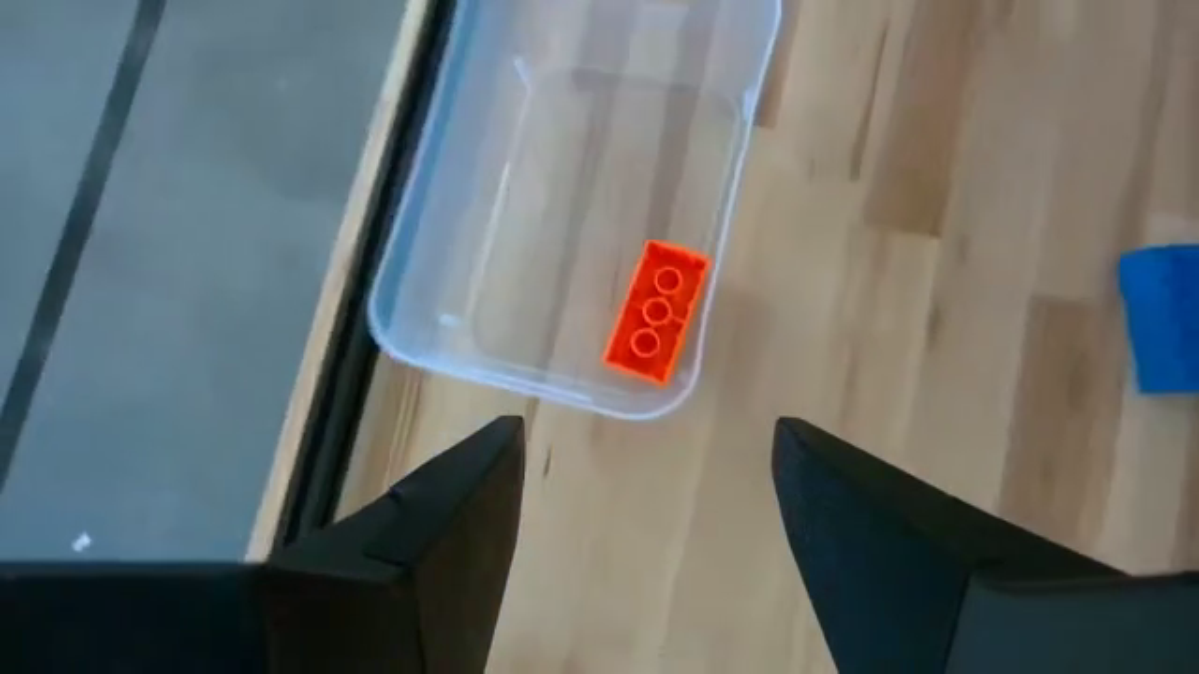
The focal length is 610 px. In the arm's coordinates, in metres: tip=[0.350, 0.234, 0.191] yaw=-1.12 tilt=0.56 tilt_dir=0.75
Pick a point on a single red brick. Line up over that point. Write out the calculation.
Single red brick: pixel (656, 315)
Where the gripper would land: (701, 453)
Gap right in the picture ≈ -0.019 m
Gap up in the picture ≈ 0.065 m
Picture right, in the arm's axes = (cos(yaw), sin(yaw)) = (cos(-1.12), sin(-1.12)) = (0.436, -0.900)
Picture up, in the arm's axes = (-sin(yaw), cos(yaw)) = (0.900, 0.436)
Move = gap right × picture right + gap up × picture up = -0.019 × (0.436, -0.900) + 0.065 × (0.900, 0.436) = (0.050, 0.045) m
Target = tip + move = (0.350, 0.234) + (0.050, 0.045) = (0.400, 0.279) m
Distance to move = √(0.050² + 0.045²) = 0.067 m
Lined up before moving (within 0.02 m)? 0.067 ≥ 0.02, so no
